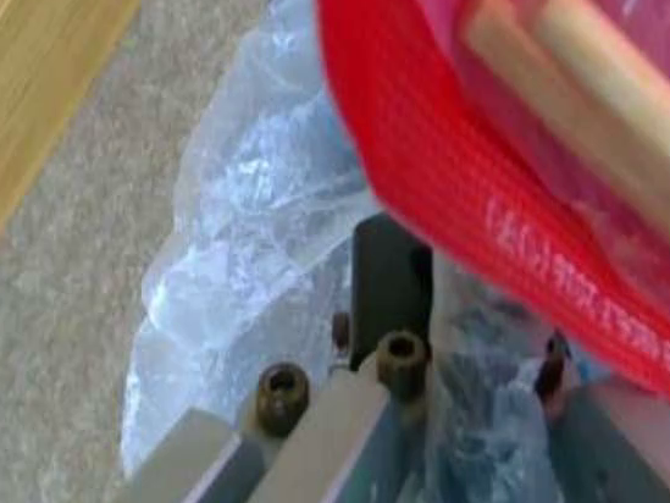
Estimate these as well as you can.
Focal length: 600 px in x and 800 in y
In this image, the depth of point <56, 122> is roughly 43 centimetres.
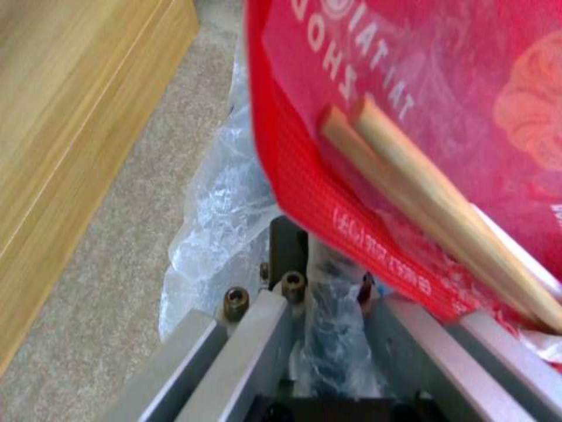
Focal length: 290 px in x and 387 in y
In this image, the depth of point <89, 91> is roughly 39 centimetres.
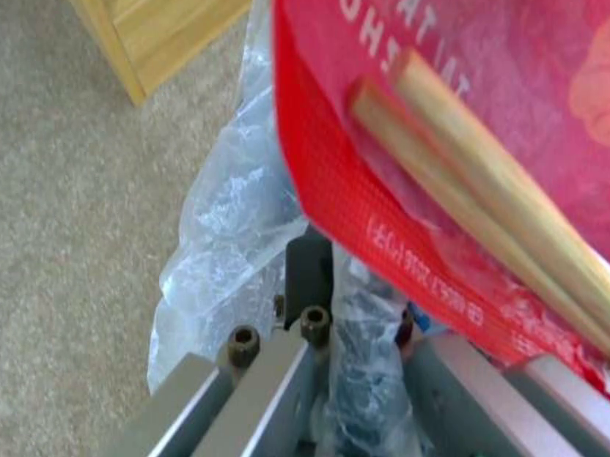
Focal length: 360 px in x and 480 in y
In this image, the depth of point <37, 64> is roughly 44 centimetres.
